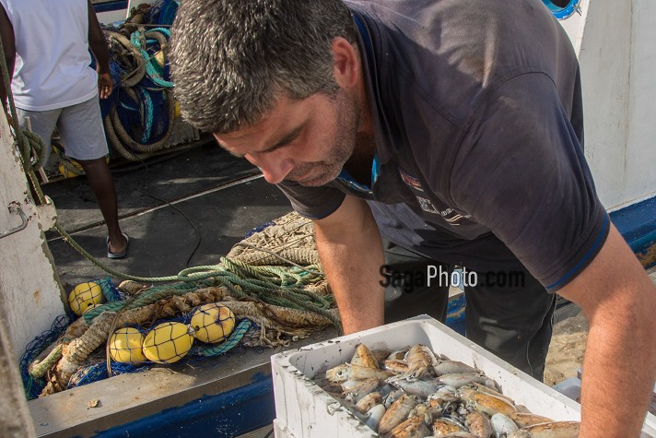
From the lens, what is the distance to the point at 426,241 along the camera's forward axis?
2797 mm

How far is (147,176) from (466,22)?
457 cm

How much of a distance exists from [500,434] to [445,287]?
1310 mm

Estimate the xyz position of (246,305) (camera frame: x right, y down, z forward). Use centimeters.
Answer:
(-36, 40, 370)

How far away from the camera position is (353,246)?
2.66 m

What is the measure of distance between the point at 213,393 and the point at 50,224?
1035mm

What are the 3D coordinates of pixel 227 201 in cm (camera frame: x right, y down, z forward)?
(-67, -11, 562)

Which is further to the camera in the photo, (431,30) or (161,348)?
(161,348)

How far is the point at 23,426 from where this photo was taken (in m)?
1.02

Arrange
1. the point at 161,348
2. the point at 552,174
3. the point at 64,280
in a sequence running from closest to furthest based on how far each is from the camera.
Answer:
the point at 552,174
the point at 161,348
the point at 64,280

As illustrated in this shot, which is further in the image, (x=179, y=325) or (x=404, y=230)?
(x=179, y=325)

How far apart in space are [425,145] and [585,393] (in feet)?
2.23

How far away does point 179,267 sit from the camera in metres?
4.91

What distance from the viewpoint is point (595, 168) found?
13.4ft

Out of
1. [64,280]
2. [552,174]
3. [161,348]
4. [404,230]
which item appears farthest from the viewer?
[64,280]

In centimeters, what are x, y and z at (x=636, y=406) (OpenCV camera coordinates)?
(65, 39, 160)

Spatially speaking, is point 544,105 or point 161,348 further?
point 161,348

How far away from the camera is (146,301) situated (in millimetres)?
3657

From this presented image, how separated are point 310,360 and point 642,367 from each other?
96cm

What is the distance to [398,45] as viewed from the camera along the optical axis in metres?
1.93

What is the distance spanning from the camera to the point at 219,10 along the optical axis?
176cm

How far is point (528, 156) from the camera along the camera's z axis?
166cm

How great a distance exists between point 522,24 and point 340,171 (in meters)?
0.59
